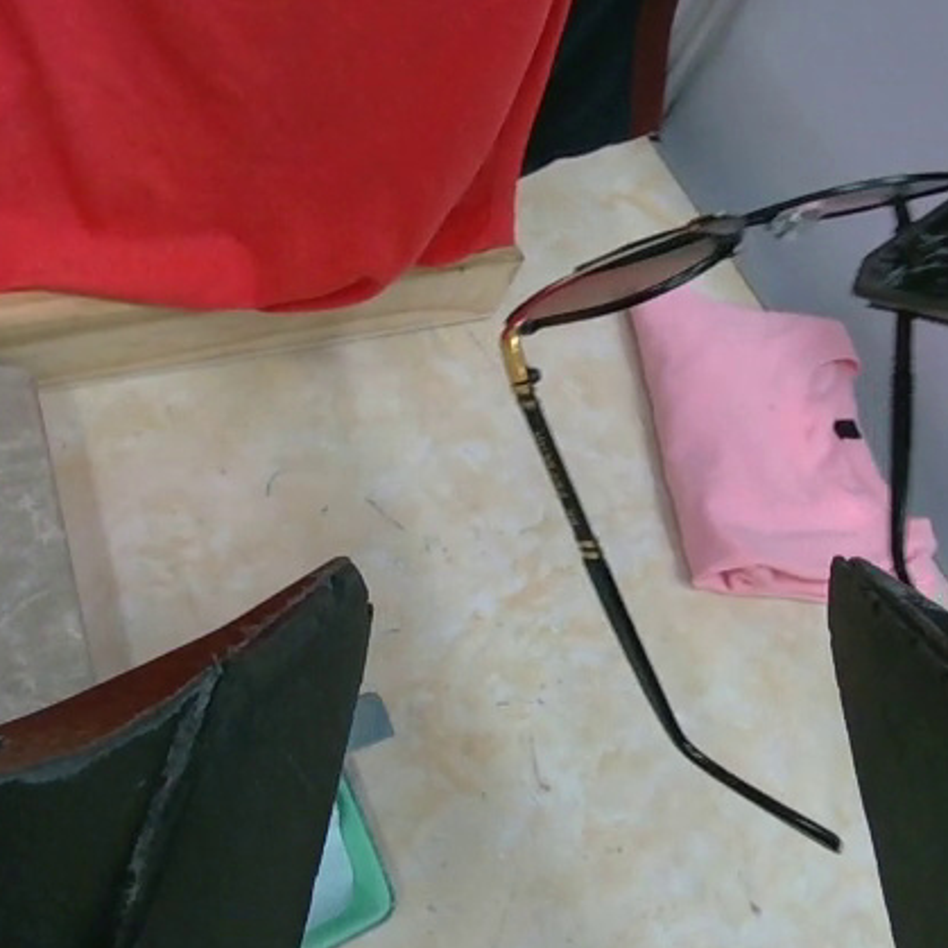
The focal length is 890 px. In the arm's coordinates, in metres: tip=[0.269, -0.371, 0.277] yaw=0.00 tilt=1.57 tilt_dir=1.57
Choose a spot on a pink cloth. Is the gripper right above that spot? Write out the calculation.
Pink cloth: pixel (774, 494)
Spot straight below the gripper: (289, 913)
Offset right in the image: about 0.233 m
Offset up in the image: about 0.258 m
Image right, in the arm's axes = (cos(yaw), sin(yaw)) = (cos(0.00), sin(0.00)) = (1.000, 0.000)
Image up, in the arm's axes = (-sin(yaw), cos(yaw)) = (0.000, 1.000)
Move = offset right * image right + offset up * image up = 0.233 * (1.000, 0.000) + 0.258 * (0.000, 1.000) = (0.233, 0.258) m
Goal = tip + move = (0.269, -0.371) + (0.233, 0.258) = (0.502, -0.113) m
Length of the move = sqrt(0.233^2 + 0.258^2) = 0.348 m
Lined up (within 0.02 m)? 0.348 >= 0.02, so no
